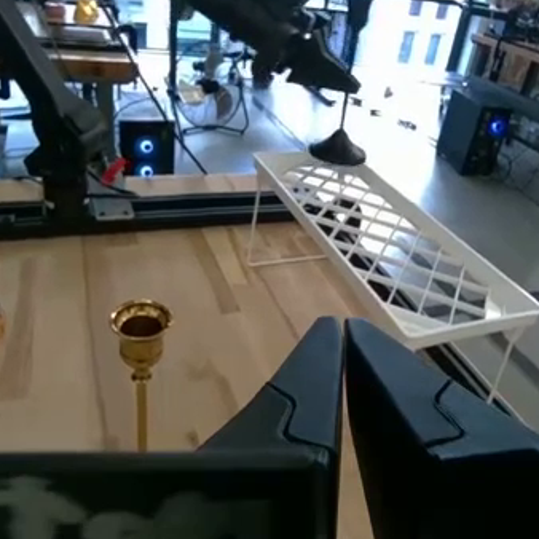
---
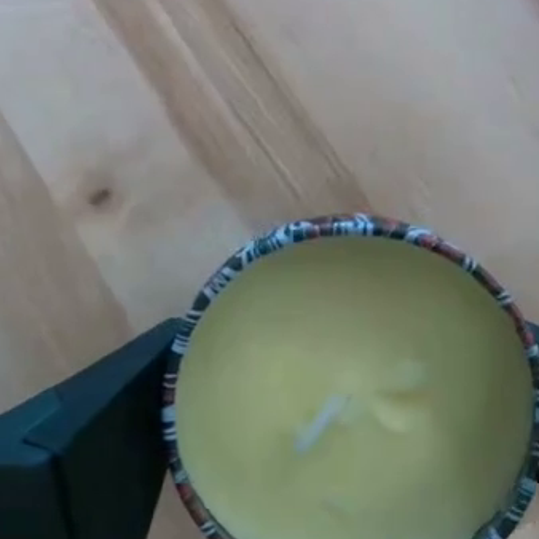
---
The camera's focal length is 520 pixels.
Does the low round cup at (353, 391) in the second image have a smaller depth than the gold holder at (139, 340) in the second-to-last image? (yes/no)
Yes

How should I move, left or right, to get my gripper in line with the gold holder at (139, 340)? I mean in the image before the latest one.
Left

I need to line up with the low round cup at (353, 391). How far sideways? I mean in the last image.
Left by 0.2 cm

